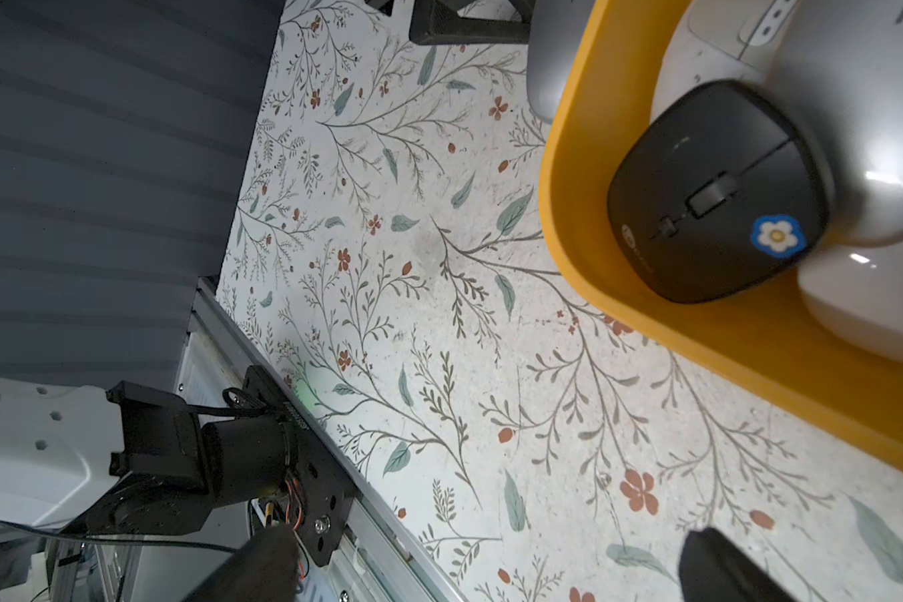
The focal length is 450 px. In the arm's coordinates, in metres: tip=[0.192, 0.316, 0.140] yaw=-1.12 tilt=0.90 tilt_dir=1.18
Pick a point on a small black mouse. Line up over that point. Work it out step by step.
Small black mouse: at (719, 190)
Where the gripper would land: (689, 462)
Gap right in the picture ~ 0.036 m
Gap up in the picture ~ 0.083 m
Picture right, in the arm's axes = (cos(yaw), sin(yaw)) = (cos(-1.12), sin(-1.12)) = (0.436, -0.900)
Picture up, in the arm's axes = (-sin(yaw), cos(yaw)) = (0.900, 0.436)
Move = gap right * picture right + gap up * picture up = 0.036 * (0.436, -0.900) + 0.083 * (0.900, 0.436) = (0.090, 0.004) m
New position = tip + move = (0.192, 0.316) + (0.090, 0.004) = (0.282, 0.320) m
Length of the move = sqrt(0.090**2 + 0.004**2) = 0.090 m
Lined up before moving (within 0.02 m)? 0.090 >= 0.02, so no
